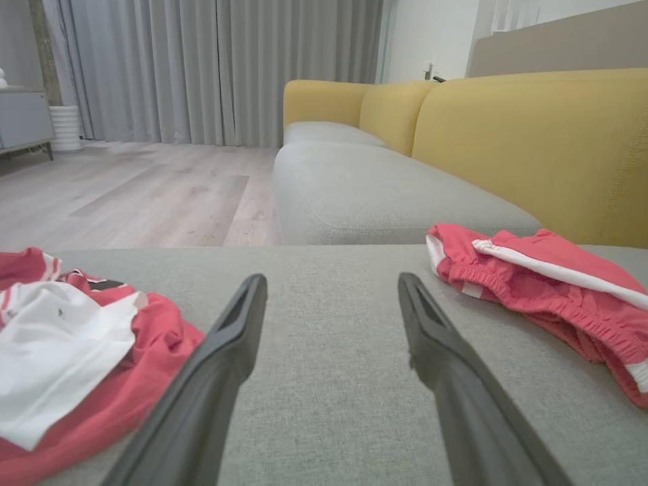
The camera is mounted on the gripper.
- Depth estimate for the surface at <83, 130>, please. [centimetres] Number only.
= 333.5
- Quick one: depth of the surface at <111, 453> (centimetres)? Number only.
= 16.8
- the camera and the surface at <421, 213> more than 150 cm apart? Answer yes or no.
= no
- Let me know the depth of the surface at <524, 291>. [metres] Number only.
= 0.283
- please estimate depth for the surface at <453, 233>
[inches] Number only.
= 13.8
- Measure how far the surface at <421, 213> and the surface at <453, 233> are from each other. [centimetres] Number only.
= 34.6
